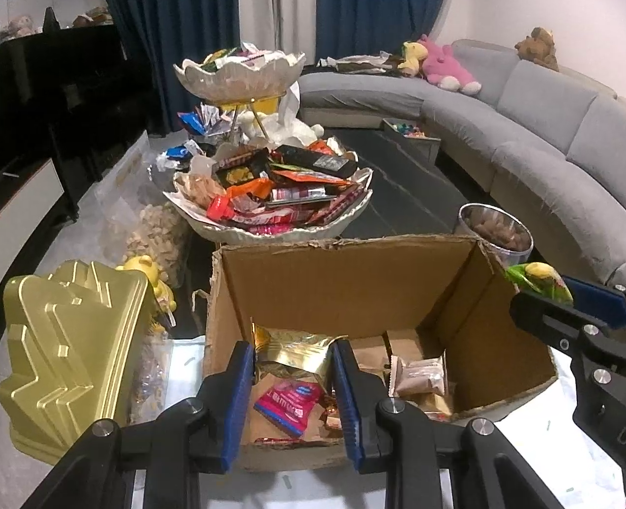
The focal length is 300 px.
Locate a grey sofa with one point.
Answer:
(566, 145)

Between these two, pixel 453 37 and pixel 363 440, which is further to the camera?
pixel 453 37

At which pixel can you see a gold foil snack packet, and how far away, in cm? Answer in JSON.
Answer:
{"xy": [290, 354], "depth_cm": 11.5}

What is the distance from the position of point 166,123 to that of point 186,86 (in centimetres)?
218.4

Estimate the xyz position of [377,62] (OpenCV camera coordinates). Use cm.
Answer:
(45.7, -130.8, 173.3)

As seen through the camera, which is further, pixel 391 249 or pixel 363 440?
pixel 391 249

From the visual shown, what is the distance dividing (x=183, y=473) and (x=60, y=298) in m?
0.209

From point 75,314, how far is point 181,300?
0.660 ft

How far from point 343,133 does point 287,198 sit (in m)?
0.607

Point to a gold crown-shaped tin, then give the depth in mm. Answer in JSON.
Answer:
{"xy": [73, 357], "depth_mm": 162}

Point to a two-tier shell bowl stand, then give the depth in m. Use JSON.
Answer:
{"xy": [270, 199], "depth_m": 0.362}

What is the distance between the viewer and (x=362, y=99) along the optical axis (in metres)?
1.561

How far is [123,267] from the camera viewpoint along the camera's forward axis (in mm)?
317

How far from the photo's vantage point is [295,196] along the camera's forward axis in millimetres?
360

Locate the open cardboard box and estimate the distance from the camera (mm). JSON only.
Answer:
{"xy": [344, 277], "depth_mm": 257}

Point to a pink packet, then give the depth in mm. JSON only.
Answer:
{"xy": [288, 403], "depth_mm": 249}

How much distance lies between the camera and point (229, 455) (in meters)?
0.059

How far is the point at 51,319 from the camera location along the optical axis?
0.512ft

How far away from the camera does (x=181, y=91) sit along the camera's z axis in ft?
6.455

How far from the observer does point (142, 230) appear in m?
0.372

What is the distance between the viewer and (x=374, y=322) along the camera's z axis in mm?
313

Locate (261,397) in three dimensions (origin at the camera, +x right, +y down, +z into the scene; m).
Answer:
(-0.048, 0.137, 0.265)

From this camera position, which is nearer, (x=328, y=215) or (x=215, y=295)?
(x=215, y=295)
